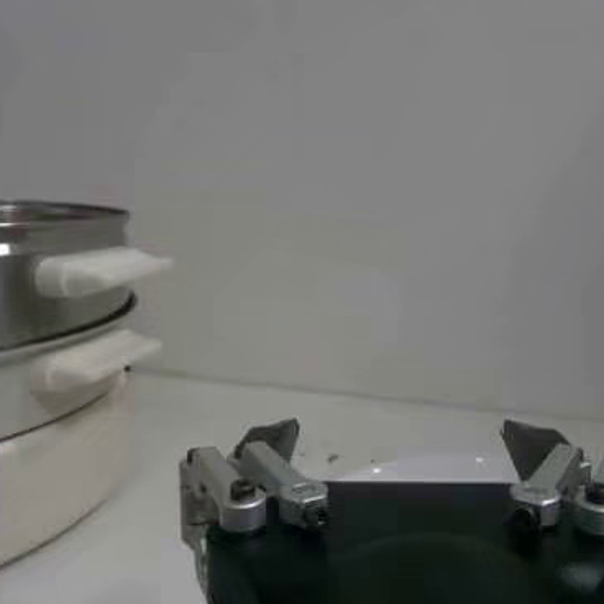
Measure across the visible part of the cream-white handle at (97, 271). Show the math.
True size ≈ 8.9 cm
Edges: (34, 280), (171, 261)
Size in pixels = √((171 - 34)² + (280 - 261)²) = 138 px
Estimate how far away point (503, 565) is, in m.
0.129
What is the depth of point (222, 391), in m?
0.640
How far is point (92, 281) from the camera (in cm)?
31.8
